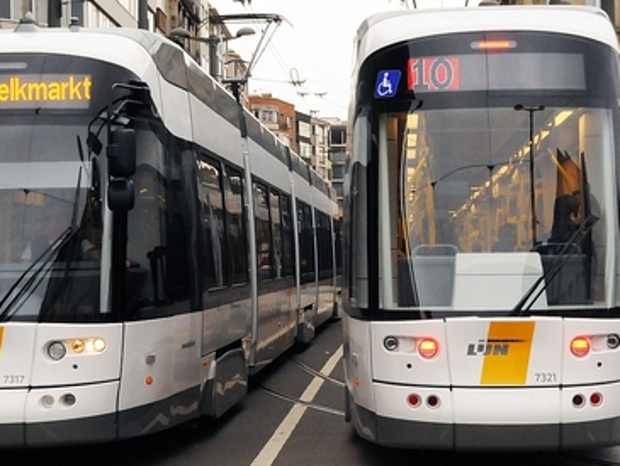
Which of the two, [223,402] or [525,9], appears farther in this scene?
[223,402]

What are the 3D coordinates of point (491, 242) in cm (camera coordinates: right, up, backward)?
(123, -6, -872)

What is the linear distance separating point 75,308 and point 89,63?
184 centimetres

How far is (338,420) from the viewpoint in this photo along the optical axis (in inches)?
504

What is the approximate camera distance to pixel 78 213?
9.03m

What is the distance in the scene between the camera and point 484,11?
9275 mm

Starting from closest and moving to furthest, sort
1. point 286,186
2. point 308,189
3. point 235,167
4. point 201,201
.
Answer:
point 201,201
point 235,167
point 286,186
point 308,189

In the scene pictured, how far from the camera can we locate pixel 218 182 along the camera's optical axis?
12.4 meters

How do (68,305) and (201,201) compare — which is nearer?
(68,305)

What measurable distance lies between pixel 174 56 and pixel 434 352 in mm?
3907

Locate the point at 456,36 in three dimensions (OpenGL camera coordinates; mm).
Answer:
(1026, 1380, -9010)

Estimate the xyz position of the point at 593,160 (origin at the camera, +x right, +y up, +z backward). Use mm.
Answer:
(1946, 496, -8844)

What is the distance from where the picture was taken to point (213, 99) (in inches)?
506

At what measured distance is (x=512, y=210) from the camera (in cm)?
875

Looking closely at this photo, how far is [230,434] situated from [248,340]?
85.1 inches

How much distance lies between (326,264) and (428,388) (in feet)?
55.8

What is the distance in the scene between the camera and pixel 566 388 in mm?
8459

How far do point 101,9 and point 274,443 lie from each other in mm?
44066

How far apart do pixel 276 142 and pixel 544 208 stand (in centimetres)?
1034

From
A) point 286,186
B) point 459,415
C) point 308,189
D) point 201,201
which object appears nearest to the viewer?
point 459,415

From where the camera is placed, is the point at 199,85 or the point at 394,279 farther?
the point at 199,85

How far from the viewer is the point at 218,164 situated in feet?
41.2

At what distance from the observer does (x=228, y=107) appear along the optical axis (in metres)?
14.0
